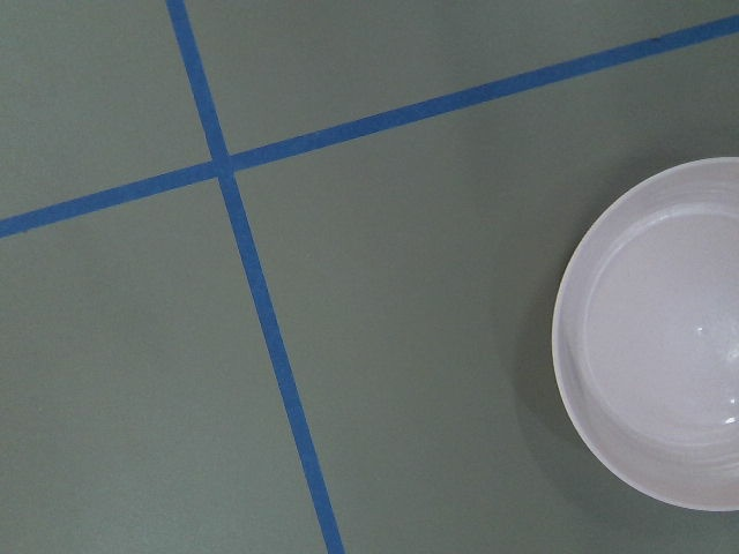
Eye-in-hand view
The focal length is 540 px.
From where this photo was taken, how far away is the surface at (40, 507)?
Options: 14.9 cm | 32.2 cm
32.2 cm
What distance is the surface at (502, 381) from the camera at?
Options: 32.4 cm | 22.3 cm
32.4 cm
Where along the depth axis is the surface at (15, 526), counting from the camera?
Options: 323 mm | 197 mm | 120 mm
323 mm
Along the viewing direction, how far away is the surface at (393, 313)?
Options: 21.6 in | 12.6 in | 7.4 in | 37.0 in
12.6 in
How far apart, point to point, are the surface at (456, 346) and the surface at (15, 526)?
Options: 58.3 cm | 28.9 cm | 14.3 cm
28.9 cm
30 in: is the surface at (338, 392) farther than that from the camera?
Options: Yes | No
No
